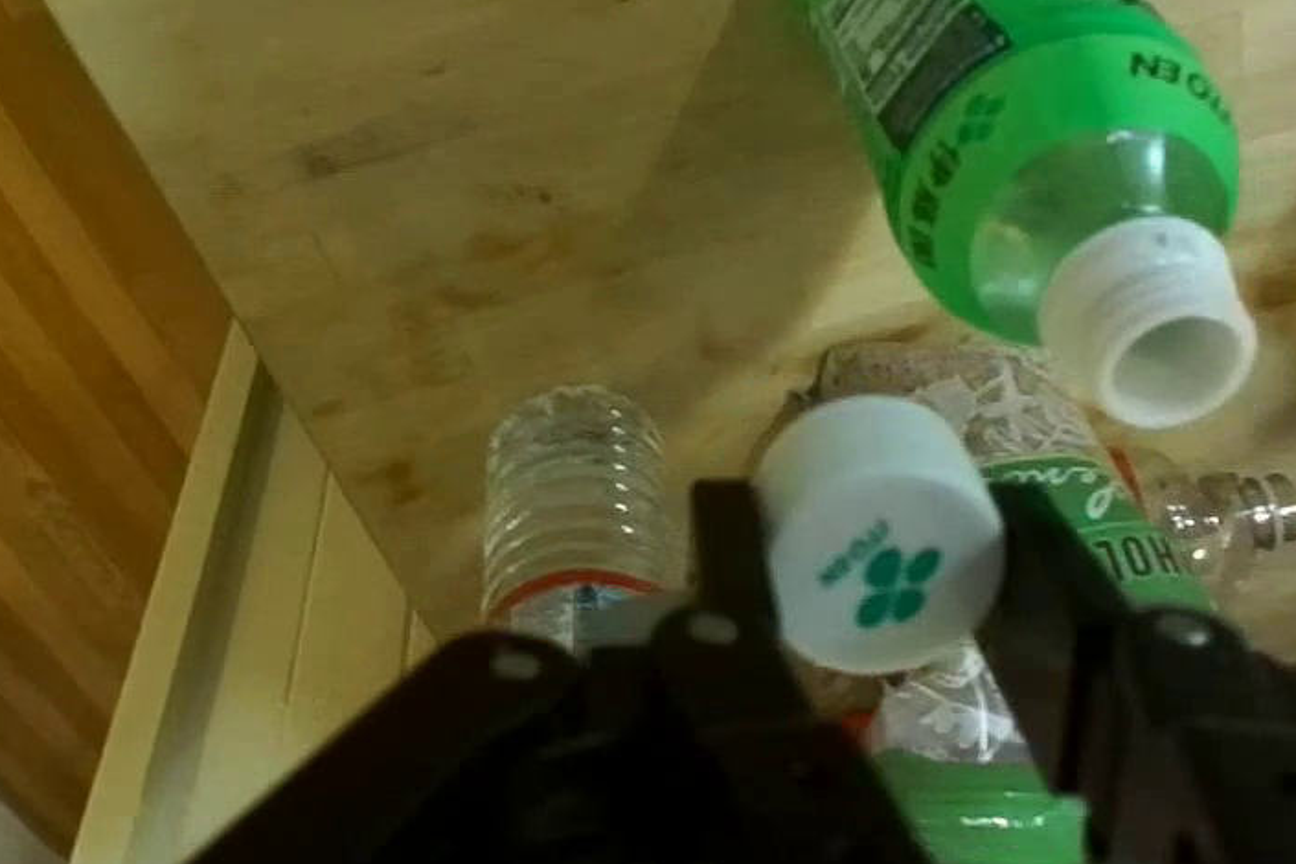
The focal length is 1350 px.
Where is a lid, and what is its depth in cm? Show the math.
Position in the image: (879, 539)
Edges: (857, 396), (906, 669)
Size in the image = √((906 - 857)² + (669 - 396)²) = 277 px
Real size ≈ 3.4 cm
Depth = focal length · real size / size in the image = 1350 · 3.4 / 277 = 16.6 cm
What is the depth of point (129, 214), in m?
1.38
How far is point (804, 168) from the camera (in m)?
0.42
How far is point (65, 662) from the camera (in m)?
1.80
